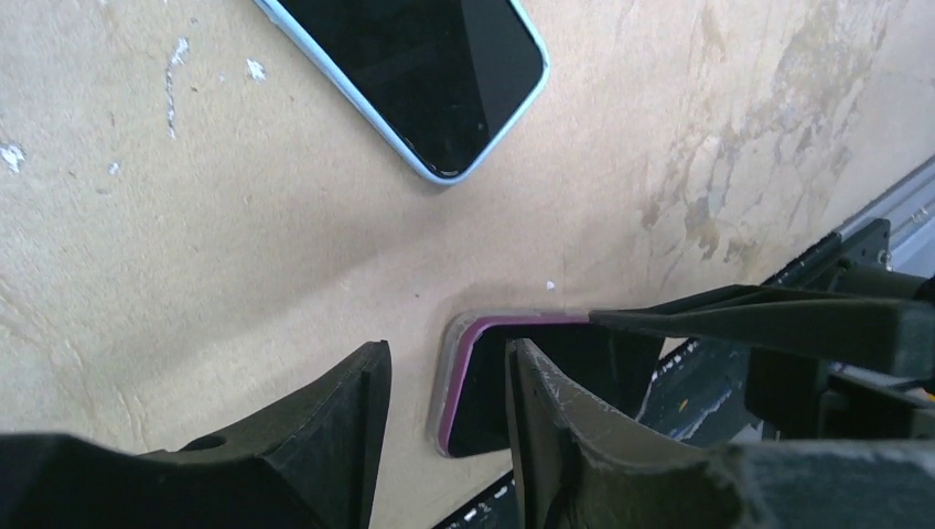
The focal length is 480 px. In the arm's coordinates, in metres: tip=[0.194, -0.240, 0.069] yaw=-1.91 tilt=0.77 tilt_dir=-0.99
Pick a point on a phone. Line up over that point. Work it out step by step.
Phone: at (437, 63)
Spot straight below the gripper: (380, 297)
Gap right in the image ~ 0.021 m
Gap up in the image ~ 0.091 m
Image right, in the arm's axes = (cos(yaw), sin(yaw)) = (cos(-1.91), sin(-1.91)) = (-0.333, -0.943)
Image up, in the arm's axes = (-sin(yaw), cos(yaw)) = (0.943, -0.333)
Move = gap right * image right + gap up * image up = 0.021 * (-0.333, -0.943) + 0.091 * (0.943, -0.333) = (0.079, -0.050) m
Target = tip + move = (0.194, -0.240) + (0.079, -0.050) = (0.273, -0.290) m
Length of the move = sqrt(0.079**2 + (-0.050)**2) = 0.093 m
Already lined up (within 0.02 m)? 0.093 >= 0.02, so no
